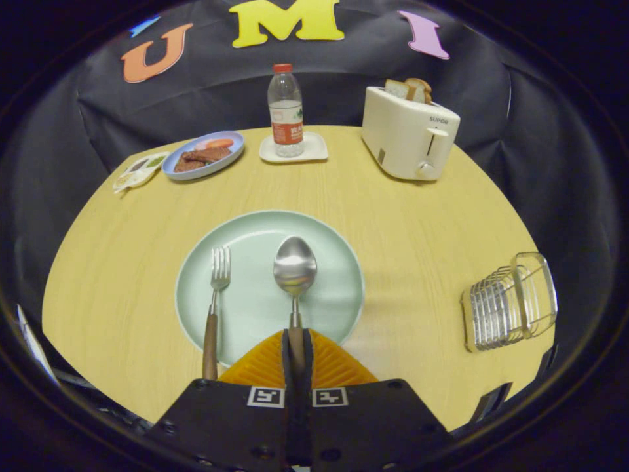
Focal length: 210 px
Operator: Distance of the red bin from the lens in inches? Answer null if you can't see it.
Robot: null
Operator: Depth to the pale green plate, please. Use inches. Answer null if you can't see it.
Robot: around 10.0 inches
Operator: For my depth test, please say which of point (355, 268) and point (400, 250) is the farther object.
Robot: point (400, 250)
